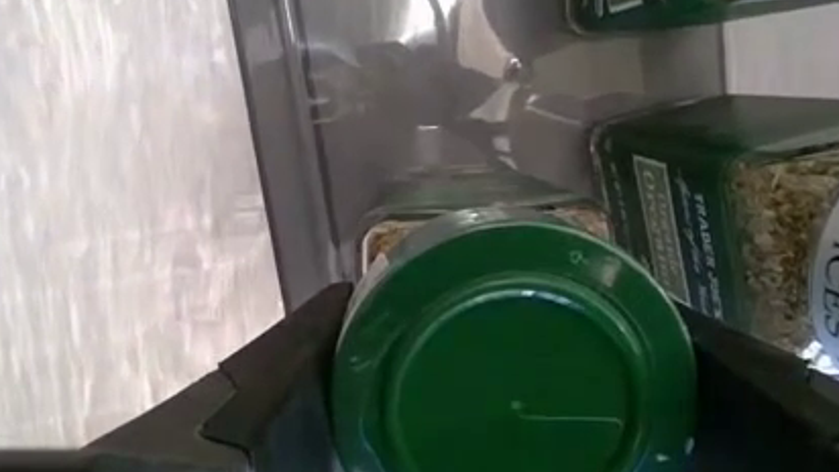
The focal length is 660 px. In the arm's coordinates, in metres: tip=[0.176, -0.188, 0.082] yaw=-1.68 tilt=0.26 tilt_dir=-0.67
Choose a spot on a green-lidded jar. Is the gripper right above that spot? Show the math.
Green-lidded jar: pixel (514, 391)
Going straight down, the gripper lands at: (493, 313)
Offset right in the image: about -0.004 m
Offset up in the image: about 0.001 m
Image right, in the arm's axes = (cos(yaw), sin(yaw)) = (cos(-1.68), sin(-1.68)) = (-0.109, -0.994)
Image up, in the arm's axes = (-sin(yaw), cos(yaw)) = (0.994, -0.109)
Move = offset right * image right + offset up * image up = -0.004 * (-0.109, -0.994) + 0.001 * (0.994, -0.109) = (0.001, 0.004) m
Target = tip + move = (0.176, -0.188) + (0.001, 0.004) = (0.177, -0.184) m
Distance to move = sqrt(0.001^2 + 0.004^2) = 0.004 m
Lined up (within 0.02 m)? 0.004 < 0.02, so yes
